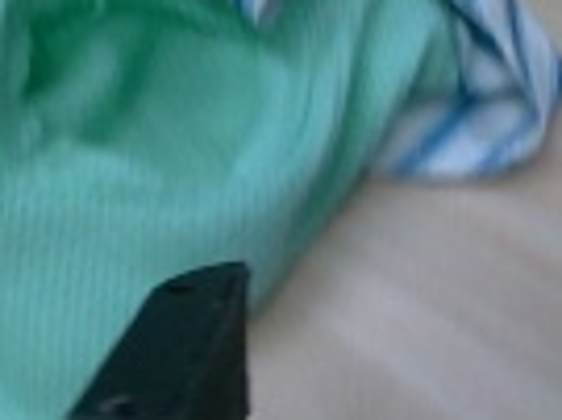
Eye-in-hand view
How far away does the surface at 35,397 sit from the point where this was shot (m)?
0.15 metres.

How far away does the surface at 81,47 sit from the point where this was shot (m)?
0.17 metres.

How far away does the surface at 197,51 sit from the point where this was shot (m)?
0.18 metres.

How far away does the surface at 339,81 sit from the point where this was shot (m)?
0.17 metres.

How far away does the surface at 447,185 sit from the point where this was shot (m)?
0.17 metres.

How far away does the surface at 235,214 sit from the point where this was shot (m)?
0.16 metres.

